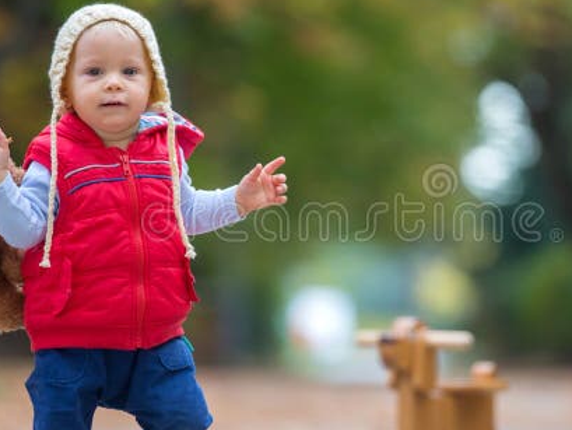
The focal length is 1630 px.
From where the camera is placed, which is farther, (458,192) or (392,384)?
(458,192)

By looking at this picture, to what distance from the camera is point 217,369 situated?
28.8m

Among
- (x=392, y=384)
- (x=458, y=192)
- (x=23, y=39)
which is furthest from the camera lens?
(x=458, y=192)

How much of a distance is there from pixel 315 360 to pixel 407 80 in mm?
25838

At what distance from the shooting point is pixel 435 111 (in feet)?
88.7

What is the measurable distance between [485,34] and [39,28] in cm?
956

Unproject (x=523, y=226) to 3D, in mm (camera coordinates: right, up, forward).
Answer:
(5550, -262, 37840)

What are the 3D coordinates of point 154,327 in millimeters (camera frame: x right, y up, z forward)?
(-425, -362, 5294)

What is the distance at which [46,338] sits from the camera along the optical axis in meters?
5.25

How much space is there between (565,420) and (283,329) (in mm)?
30782

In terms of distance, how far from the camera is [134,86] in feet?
17.7

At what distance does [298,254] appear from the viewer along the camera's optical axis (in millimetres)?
31570

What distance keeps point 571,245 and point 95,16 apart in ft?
84.3

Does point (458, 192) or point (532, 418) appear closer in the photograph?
point (532, 418)

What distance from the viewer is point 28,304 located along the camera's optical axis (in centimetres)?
531

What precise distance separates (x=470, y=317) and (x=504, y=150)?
3.82m

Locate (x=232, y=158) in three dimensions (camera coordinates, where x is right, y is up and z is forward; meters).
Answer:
(-0.88, 0.92, 26.91)

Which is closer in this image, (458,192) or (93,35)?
(93,35)

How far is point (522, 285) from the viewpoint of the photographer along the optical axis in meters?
30.7

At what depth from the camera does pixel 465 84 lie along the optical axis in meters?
29.5

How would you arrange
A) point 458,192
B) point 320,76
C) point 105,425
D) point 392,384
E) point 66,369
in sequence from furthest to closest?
point 458,192
point 320,76
point 105,425
point 392,384
point 66,369

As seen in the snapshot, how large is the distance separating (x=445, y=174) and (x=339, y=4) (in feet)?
18.9

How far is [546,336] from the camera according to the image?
97.0 ft
